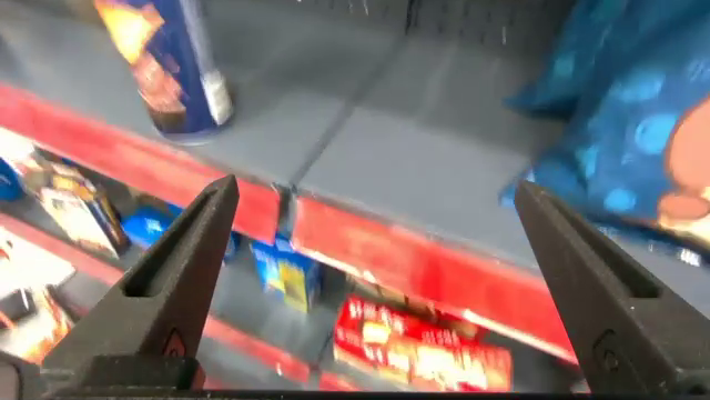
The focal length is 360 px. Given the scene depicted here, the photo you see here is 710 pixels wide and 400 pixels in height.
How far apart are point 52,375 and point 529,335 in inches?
9.33

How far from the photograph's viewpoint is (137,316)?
7.0 cm

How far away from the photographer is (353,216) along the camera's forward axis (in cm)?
24.2

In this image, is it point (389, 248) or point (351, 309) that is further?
point (351, 309)

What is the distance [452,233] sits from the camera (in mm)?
227

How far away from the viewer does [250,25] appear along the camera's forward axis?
1.335 feet

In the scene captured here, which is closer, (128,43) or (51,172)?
(128,43)

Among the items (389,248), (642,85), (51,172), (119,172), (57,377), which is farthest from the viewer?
(51,172)

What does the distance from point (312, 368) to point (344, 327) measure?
101 mm

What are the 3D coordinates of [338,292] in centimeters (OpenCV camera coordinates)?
(-2.7, 15.2, 59.5)

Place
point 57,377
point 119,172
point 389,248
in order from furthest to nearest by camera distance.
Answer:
point 119,172, point 389,248, point 57,377

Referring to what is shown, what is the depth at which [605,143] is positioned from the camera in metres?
0.200

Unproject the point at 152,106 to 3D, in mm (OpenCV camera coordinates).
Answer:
(-141, -65, 250)

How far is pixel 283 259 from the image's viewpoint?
20.24 inches

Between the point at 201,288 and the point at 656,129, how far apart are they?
22.1 cm

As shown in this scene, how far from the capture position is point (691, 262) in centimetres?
21.7

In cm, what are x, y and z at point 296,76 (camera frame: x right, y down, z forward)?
(-5.5, -11.6, 34.1)

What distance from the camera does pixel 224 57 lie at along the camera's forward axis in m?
0.359

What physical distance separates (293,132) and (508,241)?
17.6 cm

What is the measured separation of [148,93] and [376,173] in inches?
6.47

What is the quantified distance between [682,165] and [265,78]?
12.13 inches

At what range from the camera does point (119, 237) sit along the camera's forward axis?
0.619 meters

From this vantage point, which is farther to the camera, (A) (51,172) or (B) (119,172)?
(A) (51,172)
